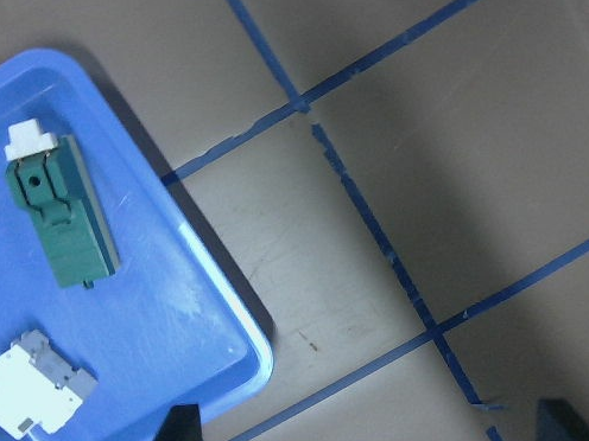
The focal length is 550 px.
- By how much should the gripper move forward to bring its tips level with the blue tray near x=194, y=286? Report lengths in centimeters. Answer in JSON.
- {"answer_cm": 31.5}
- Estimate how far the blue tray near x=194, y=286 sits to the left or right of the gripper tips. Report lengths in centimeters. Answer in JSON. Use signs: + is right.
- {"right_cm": -12.5}
